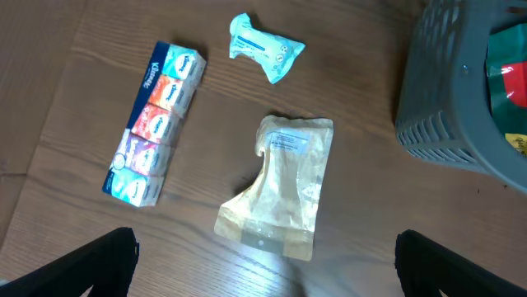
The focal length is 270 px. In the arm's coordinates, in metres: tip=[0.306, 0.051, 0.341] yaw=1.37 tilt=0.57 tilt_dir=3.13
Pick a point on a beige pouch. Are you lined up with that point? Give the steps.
Beige pouch: at (280, 186)
Where the gripper would land: (288, 192)
Error right in the picture ~ -0.012 m
Error up in the picture ~ 0.010 m
Picture right, in the arm's axes = (cos(yaw), sin(yaw)) = (cos(1.37), sin(1.37)) = (0.199, 0.980)
Picture up, in the arm's axes = (-sin(yaw), cos(yaw)) = (-0.980, 0.199)
Move = error right * picture right + error up * picture up = -0.012 * (0.199, 0.980) + 0.010 * (-0.980, 0.199) = (-0.012, -0.010) m
Target = tip + move = (0.306, 0.051) + (-0.012, -0.010) = (0.294, 0.041) m
Length of the move = sqrt((-0.012)**2 + (-0.010)**2) = 0.016 m
Lined up (within 0.02 m)? 0.016 < 0.02, so yes
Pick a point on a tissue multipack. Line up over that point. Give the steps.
Tissue multipack: at (156, 124)
Where the gripper would land: (288, 192)
Error right in the picture ~ -0.207 m
Error up in the picture ~ 0.106 m
Picture right, in the arm's axes = (cos(yaw), sin(yaw)) = (cos(1.37), sin(1.37)) = (0.199, 0.980)
Picture up, in the arm's axes = (-sin(yaw), cos(yaw)) = (-0.980, 0.199)
Move = error right * picture right + error up * picture up = -0.207 * (0.199, 0.980) + 0.106 * (-0.980, 0.199) = (-0.145, -0.182) m
Target = tip + move = (0.306, 0.051) + (-0.145, -0.182) = (0.161, -0.131) m
Length of the move = sqrt((-0.145)**2 + (-0.182)**2) = 0.233 m
Already lined up (within 0.02 m)? 0.233 >= 0.02, so no
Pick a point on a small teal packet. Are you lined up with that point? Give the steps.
Small teal packet: at (265, 48)
Where the gripper would land: (288, 192)
Error right in the picture ~ -0.035 m
Error up in the picture ~ 0.229 m
Picture right, in the arm's axes = (cos(yaw), sin(yaw)) = (cos(1.37), sin(1.37)) = (0.199, 0.980)
Picture up, in the arm's axes = (-sin(yaw), cos(yaw)) = (-0.980, 0.199)
Move = error right * picture right + error up * picture up = -0.035 * (0.199, 0.980) + 0.229 * (-0.980, 0.199) = (-0.231, 0.011) m
Target = tip + move = (0.306, 0.051) + (-0.231, 0.011) = (0.075, 0.062) m
Length of the move = sqrt((-0.231)**2 + 0.011**2) = 0.231 m
Lined up (within 0.02 m)? 0.231 >= 0.02, so no
